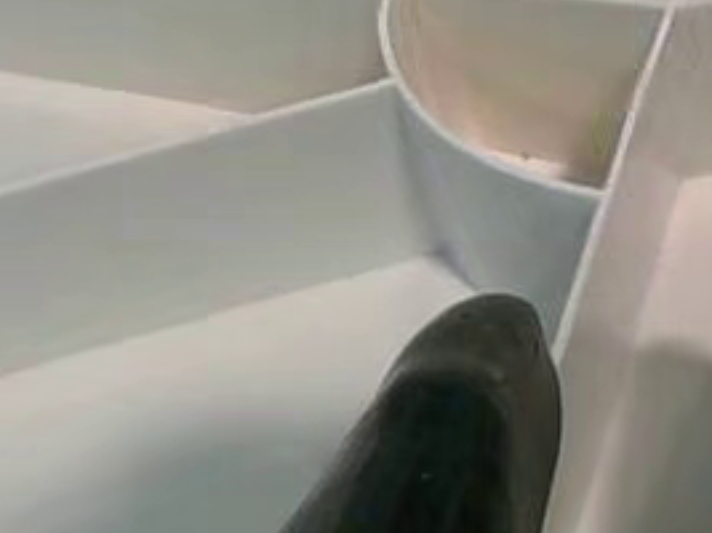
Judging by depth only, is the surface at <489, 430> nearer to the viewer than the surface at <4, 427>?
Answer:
yep
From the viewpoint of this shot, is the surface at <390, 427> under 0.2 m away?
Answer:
yep
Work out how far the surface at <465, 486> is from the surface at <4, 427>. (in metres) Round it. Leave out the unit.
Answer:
0.14
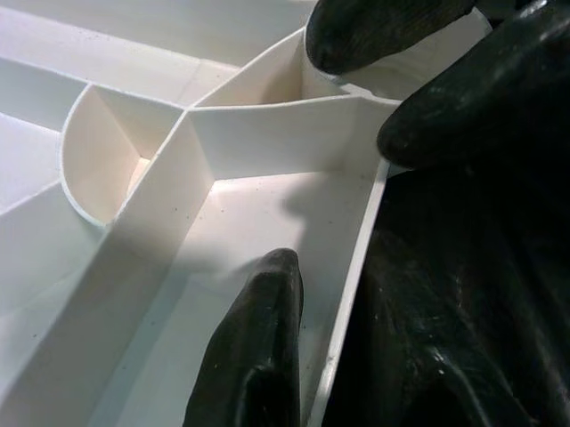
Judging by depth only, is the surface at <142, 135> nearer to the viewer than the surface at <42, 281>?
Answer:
nope
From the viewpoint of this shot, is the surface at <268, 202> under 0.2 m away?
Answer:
yep
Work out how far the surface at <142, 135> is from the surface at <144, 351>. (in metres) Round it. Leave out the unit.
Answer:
0.08
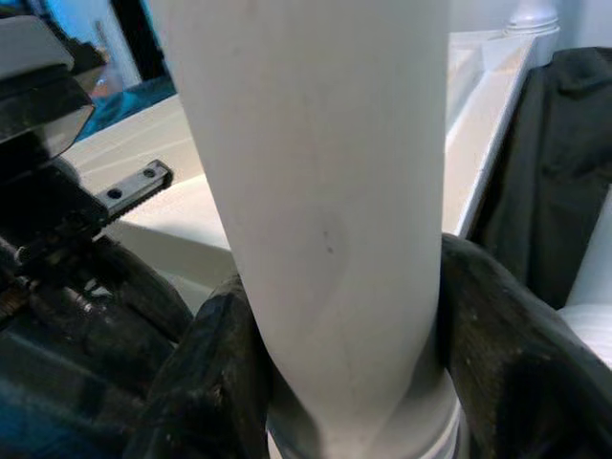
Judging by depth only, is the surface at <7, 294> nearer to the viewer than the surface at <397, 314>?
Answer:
nope
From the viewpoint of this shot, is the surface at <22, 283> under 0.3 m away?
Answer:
yep
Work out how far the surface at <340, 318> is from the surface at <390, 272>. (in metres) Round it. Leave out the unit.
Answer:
0.01
